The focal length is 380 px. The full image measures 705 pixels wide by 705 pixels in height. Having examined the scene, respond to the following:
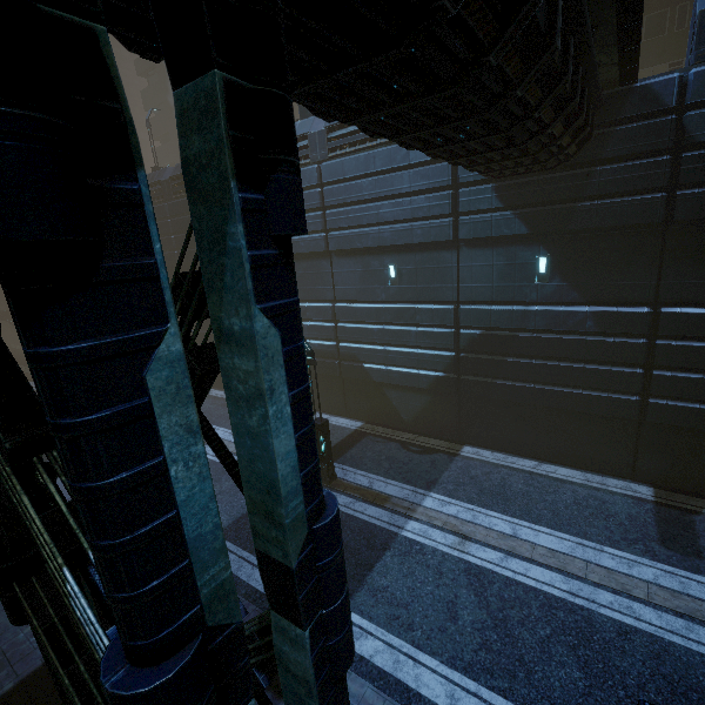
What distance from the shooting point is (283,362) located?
1990 mm

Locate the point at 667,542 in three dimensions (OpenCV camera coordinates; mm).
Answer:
(8554, 5146, 9976)

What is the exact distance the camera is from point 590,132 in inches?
394

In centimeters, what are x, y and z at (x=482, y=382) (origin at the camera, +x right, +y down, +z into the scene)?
(504, 116, 1446)

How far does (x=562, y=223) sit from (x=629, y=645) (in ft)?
35.6

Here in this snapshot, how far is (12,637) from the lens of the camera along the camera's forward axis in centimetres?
921

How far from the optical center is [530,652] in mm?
7670

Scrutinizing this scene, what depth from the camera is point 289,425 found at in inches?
81.2

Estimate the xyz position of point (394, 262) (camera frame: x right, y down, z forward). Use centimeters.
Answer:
(173, -371, 1552)

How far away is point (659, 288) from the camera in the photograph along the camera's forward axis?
35.5 ft

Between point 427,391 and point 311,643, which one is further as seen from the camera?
point 427,391

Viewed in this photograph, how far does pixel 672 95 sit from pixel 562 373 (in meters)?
8.03

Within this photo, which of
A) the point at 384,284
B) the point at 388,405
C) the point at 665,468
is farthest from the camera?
the point at 388,405

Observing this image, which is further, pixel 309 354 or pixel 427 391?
pixel 427 391

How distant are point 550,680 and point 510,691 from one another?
2.73 feet

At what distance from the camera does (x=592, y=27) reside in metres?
7.00

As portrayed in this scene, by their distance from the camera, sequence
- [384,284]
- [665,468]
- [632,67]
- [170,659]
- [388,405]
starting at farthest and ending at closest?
[388,405], [384,284], [665,468], [632,67], [170,659]

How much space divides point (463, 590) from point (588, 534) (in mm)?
4230

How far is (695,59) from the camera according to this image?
940 cm

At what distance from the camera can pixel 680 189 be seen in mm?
10014

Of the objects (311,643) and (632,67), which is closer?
(311,643)

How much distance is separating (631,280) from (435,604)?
34.9 ft

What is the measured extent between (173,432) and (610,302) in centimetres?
1370
